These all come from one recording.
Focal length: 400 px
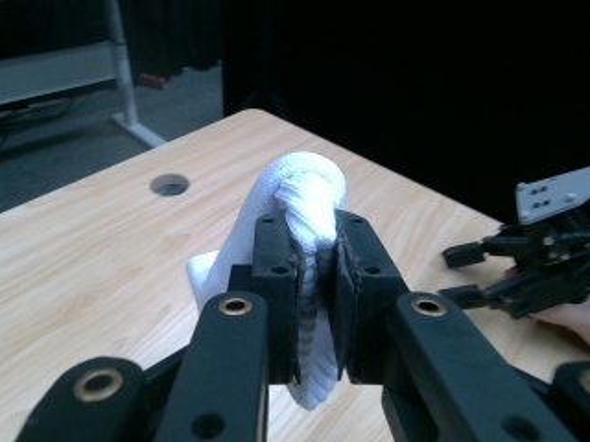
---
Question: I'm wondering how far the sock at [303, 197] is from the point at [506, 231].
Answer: 37.7 centimeters or so.

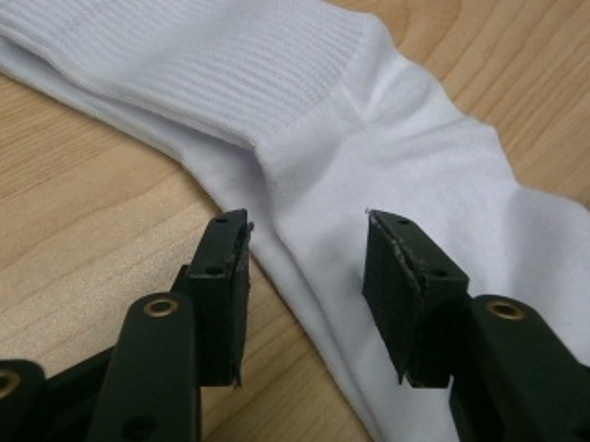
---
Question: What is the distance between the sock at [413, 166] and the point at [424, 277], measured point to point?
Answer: approx 5.7 centimeters

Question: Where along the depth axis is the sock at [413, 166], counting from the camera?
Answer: Roughly 12.0 centimeters.

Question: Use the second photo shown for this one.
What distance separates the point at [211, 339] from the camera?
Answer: I'd say 7.3 centimeters.

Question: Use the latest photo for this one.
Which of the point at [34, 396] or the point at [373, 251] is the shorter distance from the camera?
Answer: I'd say the point at [34, 396].

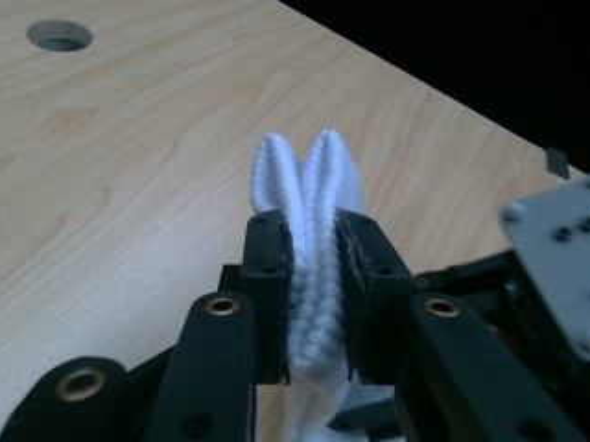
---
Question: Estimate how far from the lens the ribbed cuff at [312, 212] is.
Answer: Maybe 11.9 centimeters.

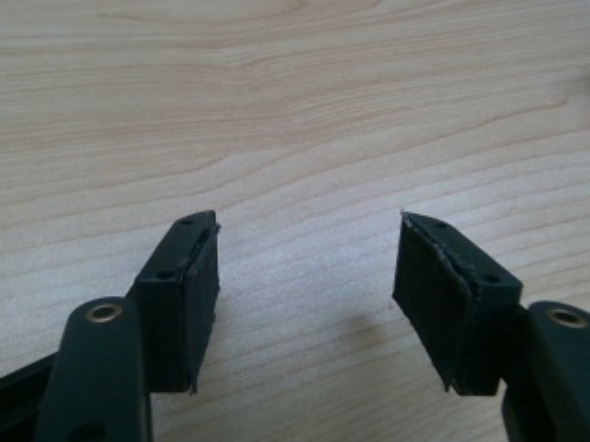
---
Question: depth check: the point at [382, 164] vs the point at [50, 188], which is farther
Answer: Looks like the point at [382, 164].

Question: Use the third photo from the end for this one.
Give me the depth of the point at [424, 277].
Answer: It's roughly 7.0 centimeters from the lens.

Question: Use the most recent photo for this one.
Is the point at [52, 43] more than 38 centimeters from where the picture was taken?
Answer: No

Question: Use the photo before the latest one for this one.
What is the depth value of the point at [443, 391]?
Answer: The camera is 5.8 centimeters from the point at [443, 391].

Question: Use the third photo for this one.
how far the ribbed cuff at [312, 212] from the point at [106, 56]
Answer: It comes to 29.5 centimeters.

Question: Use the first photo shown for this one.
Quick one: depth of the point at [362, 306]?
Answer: 7.9 centimeters from the camera.

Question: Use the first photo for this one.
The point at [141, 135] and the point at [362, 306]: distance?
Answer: It comes to 179.2 centimeters.

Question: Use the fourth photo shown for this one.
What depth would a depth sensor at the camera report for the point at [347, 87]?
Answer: The point at [347, 87] sits about 17.1 centimeters away.

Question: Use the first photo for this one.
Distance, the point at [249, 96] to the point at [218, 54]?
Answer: Somewhere around 106.6 centimeters.

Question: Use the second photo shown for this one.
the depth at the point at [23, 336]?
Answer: That's 9.3 centimeters.

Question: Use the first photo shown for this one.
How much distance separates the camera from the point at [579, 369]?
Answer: 6.1 centimeters.

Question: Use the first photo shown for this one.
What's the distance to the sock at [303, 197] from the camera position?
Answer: 10.9 centimeters or so.

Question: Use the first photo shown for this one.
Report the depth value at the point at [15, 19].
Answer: Its depth is about 148.4 centimeters.

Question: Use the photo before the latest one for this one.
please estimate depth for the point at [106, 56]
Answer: That's 32.4 centimeters.

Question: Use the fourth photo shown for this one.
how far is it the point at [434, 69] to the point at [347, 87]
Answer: Somewhere around 4.6 centimeters.

